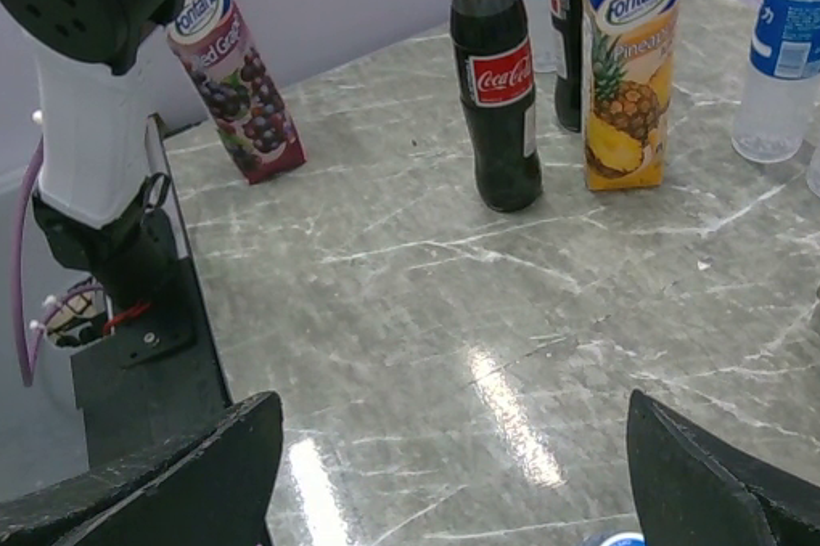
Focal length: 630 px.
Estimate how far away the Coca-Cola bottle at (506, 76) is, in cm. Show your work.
True span: about 5.8 cm
Edges: (460, 83), (531, 73)
Apparent span = sqrt((531 - 460)^2 + (83 - 73)^2) = 72 px
Distance from the camera = focal length * true span / apparent span = 630 * 5.8 / 72 = 50.8 cm
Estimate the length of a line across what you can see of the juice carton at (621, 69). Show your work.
True span: about 7.1 cm
Edges: (584, 69), (672, 69)
Apparent span = 672 - 584 = 88 px
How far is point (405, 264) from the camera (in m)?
0.601
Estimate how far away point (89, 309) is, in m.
0.614
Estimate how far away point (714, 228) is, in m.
0.570
